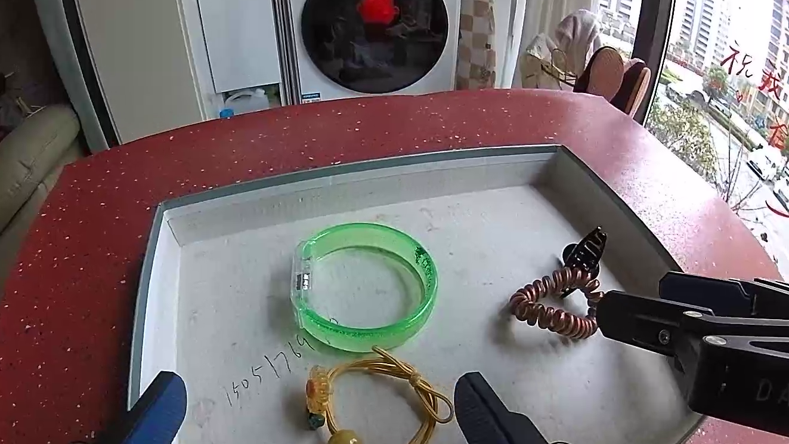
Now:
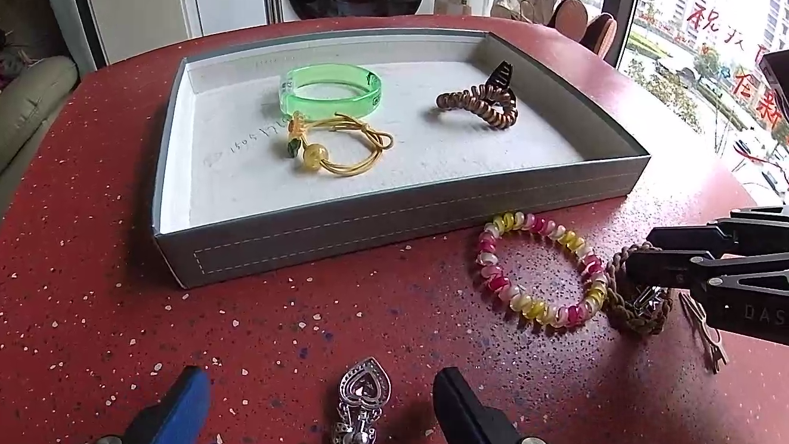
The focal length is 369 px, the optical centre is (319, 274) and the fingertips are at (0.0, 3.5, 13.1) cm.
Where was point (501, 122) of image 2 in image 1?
[585, 331]
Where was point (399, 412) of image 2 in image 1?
out of view
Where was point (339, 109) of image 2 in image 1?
[378, 343]
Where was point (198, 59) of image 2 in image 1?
[183, 203]
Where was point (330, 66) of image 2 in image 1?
[363, 225]
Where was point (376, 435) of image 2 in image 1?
out of view
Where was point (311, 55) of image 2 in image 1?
[336, 195]
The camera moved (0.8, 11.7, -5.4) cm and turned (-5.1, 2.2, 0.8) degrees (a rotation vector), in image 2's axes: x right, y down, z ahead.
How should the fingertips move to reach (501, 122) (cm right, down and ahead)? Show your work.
Match in image 1: (585, 331)
Lens distortion: too large to triangulate
Depth ~ 21.2 cm
Right of the camera ~ 12.3 cm
Down from the camera ~ -10.2 cm
Offset = (right, down, depth) - fingertips = (12.3, -10.2, 21.2) - (0.0, 3.5, 13.1) = (12.3, -13.7, 8.1) cm
Between the fingers? no
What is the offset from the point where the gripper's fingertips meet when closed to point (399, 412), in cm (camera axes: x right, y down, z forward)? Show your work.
Match in image 1: out of view, so can't triangulate
Depth ~ 12.2 cm
Right of the camera ~ 2.8 cm
Down from the camera ~ 4.9 cm
Offset = (right, down, depth) - fingertips = (2.8, 4.9, 12.2) - (0.0, 3.5, 13.1) = (2.8, 1.4, -0.9) cm
Between the fingers? maybe
